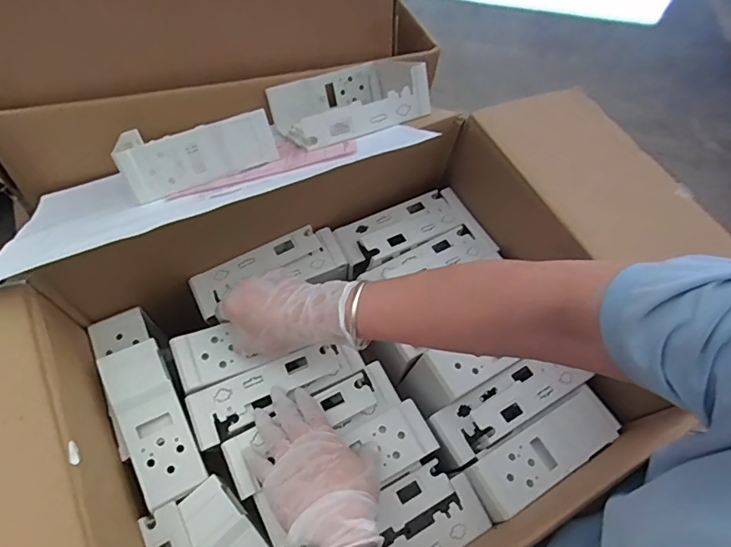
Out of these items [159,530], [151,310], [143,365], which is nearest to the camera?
[159,530]

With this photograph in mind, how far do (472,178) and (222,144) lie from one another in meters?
0.277

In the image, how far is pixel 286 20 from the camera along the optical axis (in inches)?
24.19

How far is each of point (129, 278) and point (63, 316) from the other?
0.068 meters

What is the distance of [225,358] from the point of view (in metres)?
0.466

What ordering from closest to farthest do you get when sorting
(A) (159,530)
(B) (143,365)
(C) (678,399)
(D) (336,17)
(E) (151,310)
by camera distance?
(C) (678,399), (A) (159,530), (B) (143,365), (E) (151,310), (D) (336,17)

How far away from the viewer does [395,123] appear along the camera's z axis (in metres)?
0.509

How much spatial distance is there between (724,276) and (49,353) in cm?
45.9

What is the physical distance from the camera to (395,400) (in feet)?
1.562

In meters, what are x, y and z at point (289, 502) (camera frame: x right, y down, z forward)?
(-0.054, 0.163, 0.343)

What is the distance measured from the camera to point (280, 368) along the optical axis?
471 millimetres

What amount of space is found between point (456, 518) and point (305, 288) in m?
0.247

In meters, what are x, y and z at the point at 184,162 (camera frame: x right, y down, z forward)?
(-0.174, -0.107, 0.463)

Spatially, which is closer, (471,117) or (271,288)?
(271,288)

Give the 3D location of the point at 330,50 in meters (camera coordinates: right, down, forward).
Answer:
(-0.047, -0.296, 0.638)

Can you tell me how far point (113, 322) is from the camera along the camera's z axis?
0.490 m

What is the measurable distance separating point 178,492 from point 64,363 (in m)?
0.146

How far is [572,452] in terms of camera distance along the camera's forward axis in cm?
45.2

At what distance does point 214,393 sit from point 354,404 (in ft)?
0.435

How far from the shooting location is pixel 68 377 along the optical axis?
0.394 metres

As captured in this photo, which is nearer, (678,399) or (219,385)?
(678,399)

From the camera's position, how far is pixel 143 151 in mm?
445
